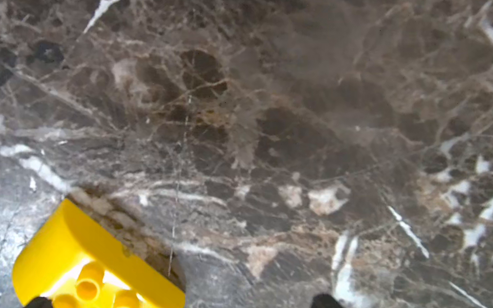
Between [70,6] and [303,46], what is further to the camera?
[303,46]

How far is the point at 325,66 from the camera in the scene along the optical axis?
12.8 centimetres

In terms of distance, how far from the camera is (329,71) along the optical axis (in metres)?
0.129

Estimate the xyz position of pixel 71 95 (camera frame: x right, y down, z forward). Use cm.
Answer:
(-6.4, -2.0, 10.9)

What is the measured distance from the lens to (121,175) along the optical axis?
0.121 m

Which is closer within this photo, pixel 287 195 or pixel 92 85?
pixel 92 85

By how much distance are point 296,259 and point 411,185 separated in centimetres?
5.4

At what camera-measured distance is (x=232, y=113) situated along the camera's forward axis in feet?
0.409

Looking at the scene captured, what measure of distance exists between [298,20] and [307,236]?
3.18 inches

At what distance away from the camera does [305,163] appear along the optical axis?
137mm

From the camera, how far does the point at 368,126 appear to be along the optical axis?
13.9 centimetres

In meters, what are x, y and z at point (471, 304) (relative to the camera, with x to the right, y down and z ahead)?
(0.097, 0.062, 0.174)

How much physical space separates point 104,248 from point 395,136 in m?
0.118

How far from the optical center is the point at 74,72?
107 mm

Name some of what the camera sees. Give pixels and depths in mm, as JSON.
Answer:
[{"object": "dome", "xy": [99, 287], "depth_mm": 110}]

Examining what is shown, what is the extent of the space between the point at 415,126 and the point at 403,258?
0.177 feet

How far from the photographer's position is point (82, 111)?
4.37 inches

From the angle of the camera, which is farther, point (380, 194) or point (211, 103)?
point (380, 194)
